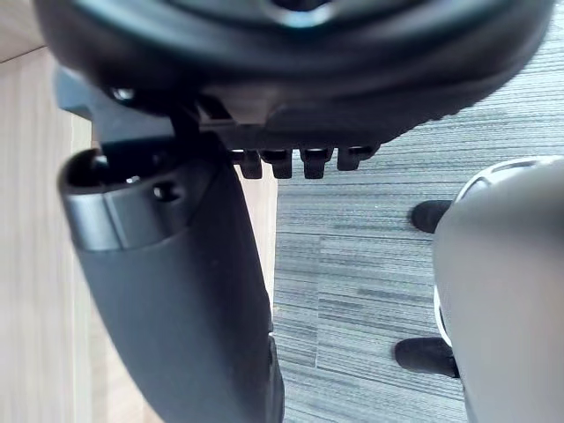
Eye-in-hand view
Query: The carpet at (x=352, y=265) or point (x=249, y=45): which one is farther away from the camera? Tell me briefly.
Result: Probably the carpet at (x=352, y=265).
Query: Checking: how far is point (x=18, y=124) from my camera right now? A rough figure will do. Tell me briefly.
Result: Depth: 28 centimetres.
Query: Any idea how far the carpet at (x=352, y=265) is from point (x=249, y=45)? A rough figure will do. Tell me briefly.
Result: About 61 centimetres.
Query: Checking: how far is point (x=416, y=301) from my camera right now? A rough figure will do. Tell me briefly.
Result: Close to 56 centimetres.
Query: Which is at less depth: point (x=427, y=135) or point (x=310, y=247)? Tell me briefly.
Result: Point (x=427, y=135), it seems.
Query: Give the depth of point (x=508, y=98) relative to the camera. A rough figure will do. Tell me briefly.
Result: Somewhere near 50 centimetres.
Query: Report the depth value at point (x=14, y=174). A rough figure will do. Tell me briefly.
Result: I'd estimate 28 centimetres.
